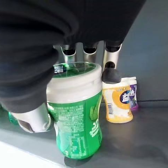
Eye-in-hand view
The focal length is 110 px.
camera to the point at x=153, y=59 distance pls Maybe 0.292 m.
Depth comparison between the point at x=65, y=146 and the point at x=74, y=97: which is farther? It would be the point at x=65, y=146.
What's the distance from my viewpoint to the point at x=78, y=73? I'd estimate 0.093 m.
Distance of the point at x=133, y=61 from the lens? Looks like 0.314 m.
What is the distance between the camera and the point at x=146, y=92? It's about 0.306 m away.
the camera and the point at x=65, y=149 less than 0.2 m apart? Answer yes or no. Yes
